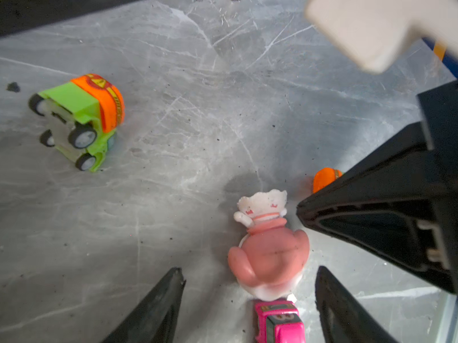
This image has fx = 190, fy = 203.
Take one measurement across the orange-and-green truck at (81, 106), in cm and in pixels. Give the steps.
Actual size ≈ 5.2 cm
Edges: (54, 147), (102, 77)
Apparent size = √((102 - 54)² + (147 - 77)²) = 85 px
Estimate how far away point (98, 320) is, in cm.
11.0
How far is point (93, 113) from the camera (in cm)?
10.6
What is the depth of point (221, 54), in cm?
19.4
